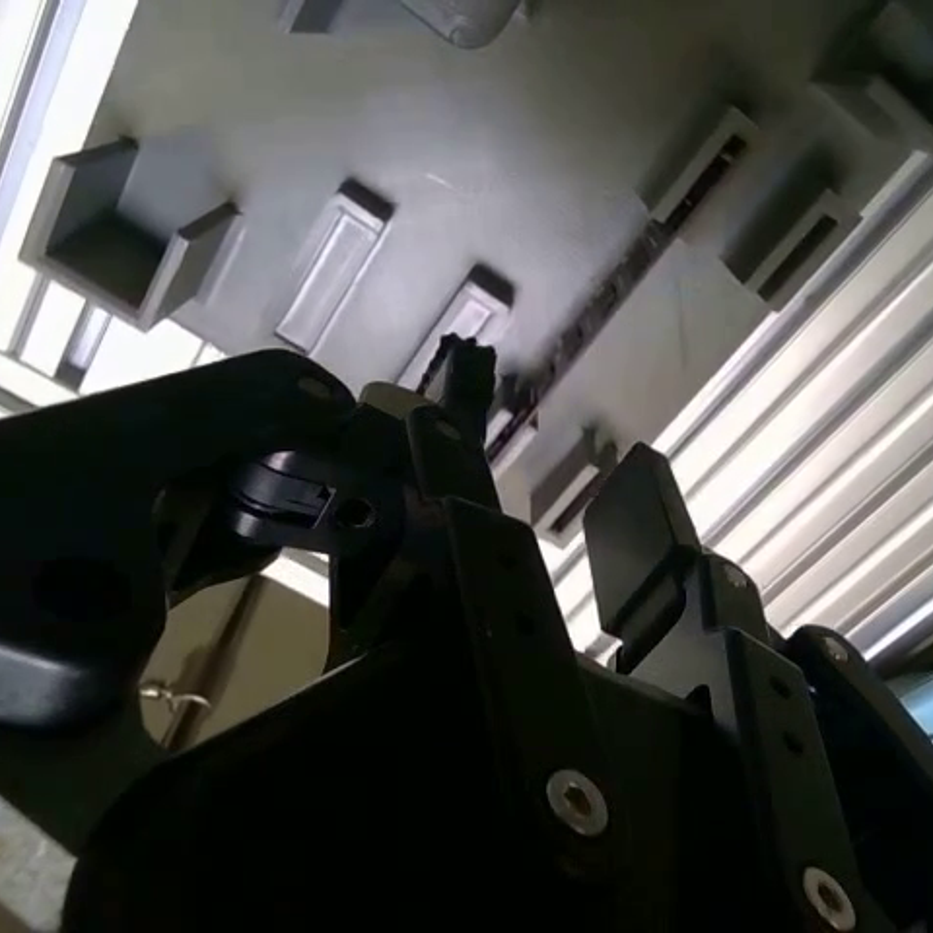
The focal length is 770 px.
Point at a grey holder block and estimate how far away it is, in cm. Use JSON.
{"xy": [140, 276], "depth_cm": 23.1}
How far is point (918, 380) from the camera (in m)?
0.275
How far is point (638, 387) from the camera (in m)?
0.269
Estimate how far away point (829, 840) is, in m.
0.071
